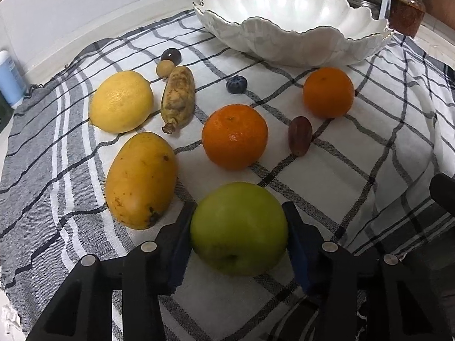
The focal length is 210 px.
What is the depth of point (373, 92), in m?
0.210
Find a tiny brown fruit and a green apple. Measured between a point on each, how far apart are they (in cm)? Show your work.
Tiny brown fruit: at (300, 131), depth ~ 15.6 cm
Green apple: at (238, 224), depth ~ 8.5 cm
Difference in the image plane ~ 6.4 cm
Depth difference = 15.6 - 8.5 = 7.1 cm
Straight-line distance = sqrt(difference in the image plane**2 + depth difference**2) = sqrt(6.4**2 + 7.1**2) = 9.6 cm
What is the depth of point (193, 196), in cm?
14.2
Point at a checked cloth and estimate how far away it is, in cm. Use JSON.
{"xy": [359, 185], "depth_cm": 13.9}
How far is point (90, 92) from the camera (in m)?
0.240
